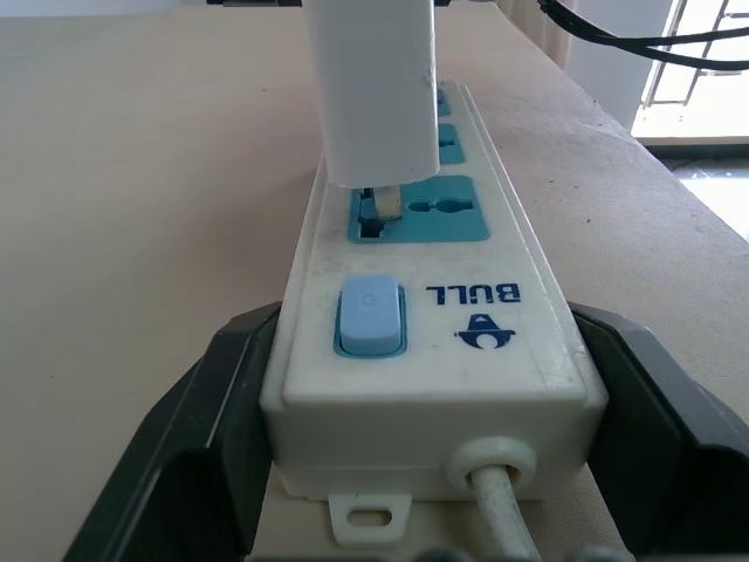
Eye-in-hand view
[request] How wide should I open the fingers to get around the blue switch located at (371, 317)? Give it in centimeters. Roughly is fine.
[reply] ~1 cm.
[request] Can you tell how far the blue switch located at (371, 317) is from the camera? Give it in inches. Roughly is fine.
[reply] ~3 in.
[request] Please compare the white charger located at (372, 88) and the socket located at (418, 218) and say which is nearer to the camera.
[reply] The white charger.
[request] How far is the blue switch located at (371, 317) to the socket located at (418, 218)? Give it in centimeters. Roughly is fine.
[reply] ~4 cm.
